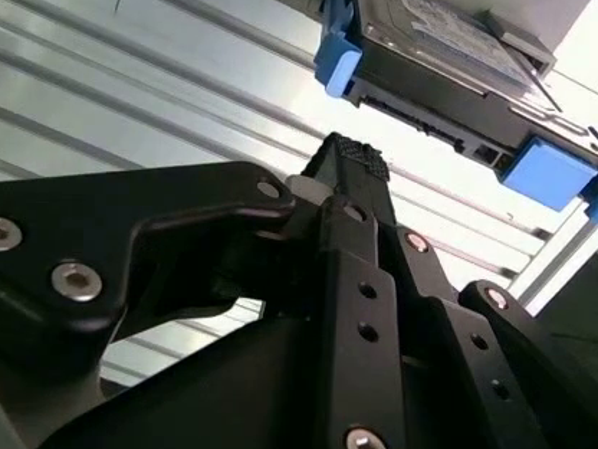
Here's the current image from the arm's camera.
From the viewpoint of this photo, the disk at (442, 42) is 21.5 cm away.
In this photo, of the spot at pixel (224, 281) and the spot at pixel (197, 422), the more distant one is the spot at pixel (224, 281).
The vector from the spot at pixel (291, 243) to the spot at pixel (187, 251) has a length of 2.1 cm.
